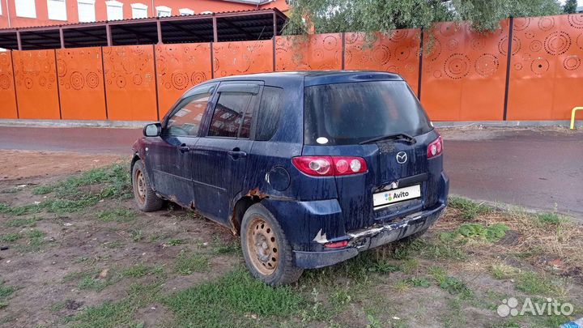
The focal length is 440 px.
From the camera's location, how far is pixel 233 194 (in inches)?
152

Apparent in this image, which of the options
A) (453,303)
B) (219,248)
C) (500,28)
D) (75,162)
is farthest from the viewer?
(500,28)

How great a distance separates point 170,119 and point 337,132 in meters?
2.52

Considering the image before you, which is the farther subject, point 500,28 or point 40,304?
point 500,28

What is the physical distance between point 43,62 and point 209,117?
16.2m

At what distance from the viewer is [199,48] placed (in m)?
15.3

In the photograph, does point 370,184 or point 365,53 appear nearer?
point 370,184

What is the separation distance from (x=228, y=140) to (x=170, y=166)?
1.22 meters

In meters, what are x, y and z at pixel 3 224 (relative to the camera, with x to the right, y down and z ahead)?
(-3.49, 0.74, 5.35)

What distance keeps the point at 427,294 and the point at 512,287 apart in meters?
0.69

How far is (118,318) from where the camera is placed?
3.19 m

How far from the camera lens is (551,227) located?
4.53 metres

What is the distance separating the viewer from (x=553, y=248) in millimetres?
4059

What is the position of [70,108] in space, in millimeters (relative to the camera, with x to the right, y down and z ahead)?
(-8728, -2170, 17406)

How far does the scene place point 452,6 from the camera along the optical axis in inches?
450

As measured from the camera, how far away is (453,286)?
11.5 ft

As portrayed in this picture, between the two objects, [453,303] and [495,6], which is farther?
[495,6]

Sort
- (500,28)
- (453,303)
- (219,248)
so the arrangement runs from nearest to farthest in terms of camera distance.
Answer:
1. (453,303)
2. (219,248)
3. (500,28)

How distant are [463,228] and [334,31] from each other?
418 inches

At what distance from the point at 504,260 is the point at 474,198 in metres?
1.98

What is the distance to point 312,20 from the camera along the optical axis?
13523mm

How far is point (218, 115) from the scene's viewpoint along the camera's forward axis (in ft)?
13.9

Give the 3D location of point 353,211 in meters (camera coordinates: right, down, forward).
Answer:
(0.46, 0.35, 3.27)
